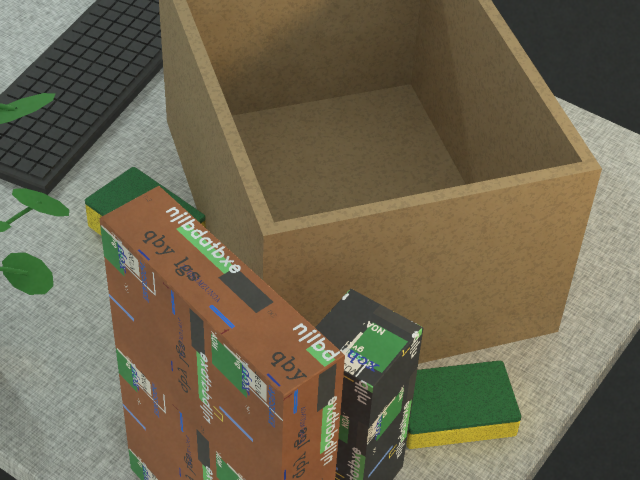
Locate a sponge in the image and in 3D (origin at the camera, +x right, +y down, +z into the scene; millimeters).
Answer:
(462, 405), at (128, 149, 1161)

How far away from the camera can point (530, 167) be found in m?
1.218

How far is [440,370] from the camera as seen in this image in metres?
1.187

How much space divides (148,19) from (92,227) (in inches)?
13.29

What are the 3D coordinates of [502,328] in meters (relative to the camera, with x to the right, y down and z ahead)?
(0.174, 0.084, 1.229)

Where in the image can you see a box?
[213, 357]

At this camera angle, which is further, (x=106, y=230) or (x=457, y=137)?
(x=457, y=137)

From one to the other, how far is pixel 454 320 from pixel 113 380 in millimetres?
322

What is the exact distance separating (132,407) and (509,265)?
360 millimetres

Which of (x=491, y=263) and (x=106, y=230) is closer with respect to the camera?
(x=106, y=230)

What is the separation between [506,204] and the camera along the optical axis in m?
1.098

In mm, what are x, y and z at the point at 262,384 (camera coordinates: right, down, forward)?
(-37, 92, 823)

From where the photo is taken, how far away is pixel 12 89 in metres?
1.455

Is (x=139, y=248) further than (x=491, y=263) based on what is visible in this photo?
No

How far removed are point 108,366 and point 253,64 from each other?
15.41 inches

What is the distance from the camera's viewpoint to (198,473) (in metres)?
1.002

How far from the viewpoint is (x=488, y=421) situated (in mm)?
1150

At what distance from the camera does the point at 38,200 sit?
1.152 metres

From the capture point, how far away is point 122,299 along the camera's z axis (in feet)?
3.112
